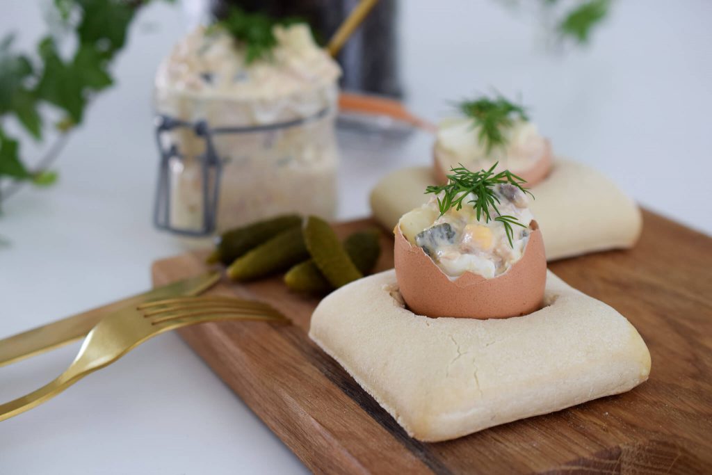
**How far into the scene is the square bread roll seen at (477, 358), counting from the camera?**
37.9 cm

**Checking: how far is the metal wire clasp seen at (167, 177) from my camera right now?**
52.8 cm

**In this picture, how far from the camera is the fork tines seen at (206, 308)?**
43.4 cm

**In terms of distance from the camera, does the brown eggshell cup seen at (471, 285) exceed the glass jar seen at (244, 138)? (yes/no)**
no

**quick check: the spot at pixel (269, 272) or the fresh herb garnish seen at (479, 194) closer to cam?**
the fresh herb garnish seen at (479, 194)

